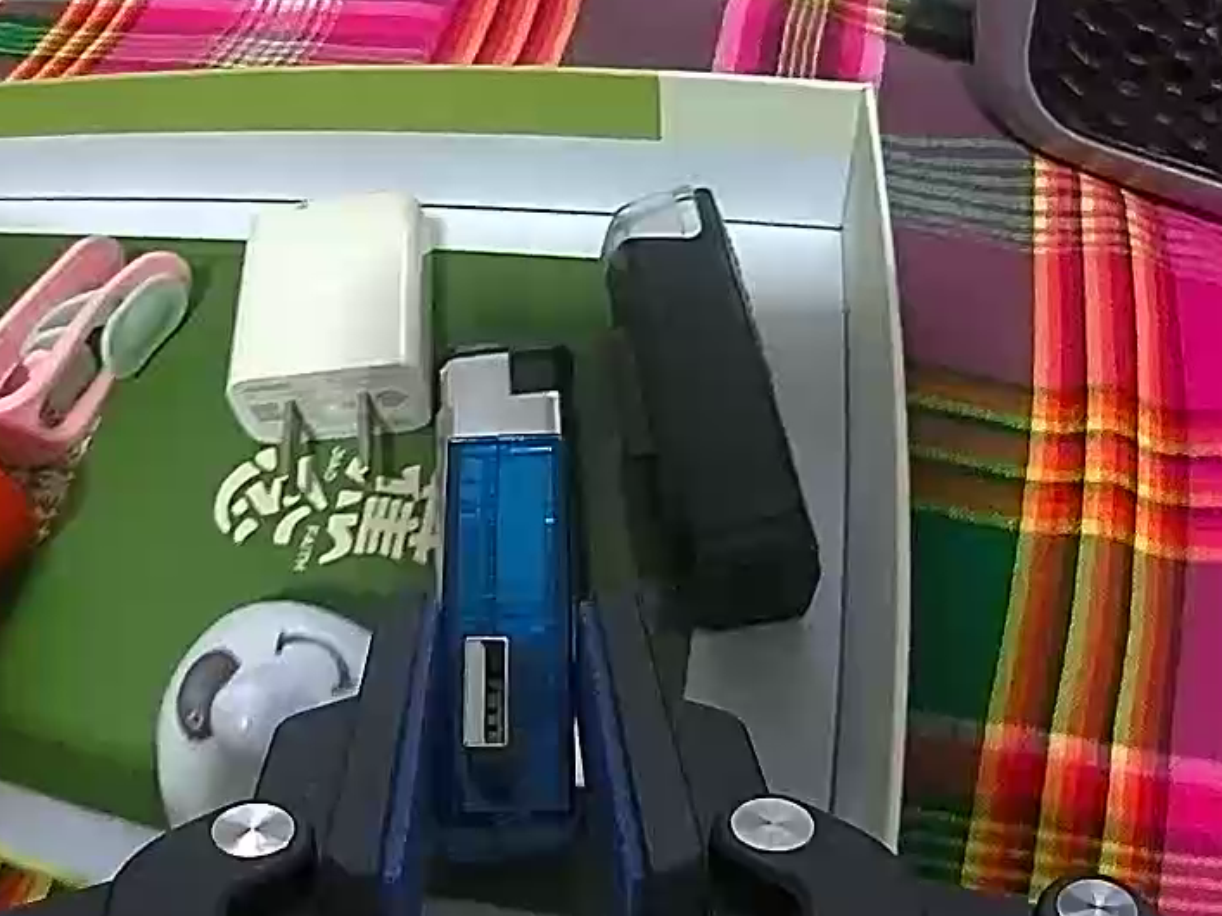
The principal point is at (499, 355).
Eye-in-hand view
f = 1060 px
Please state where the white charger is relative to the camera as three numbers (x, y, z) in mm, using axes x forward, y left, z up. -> 176, 27, 13
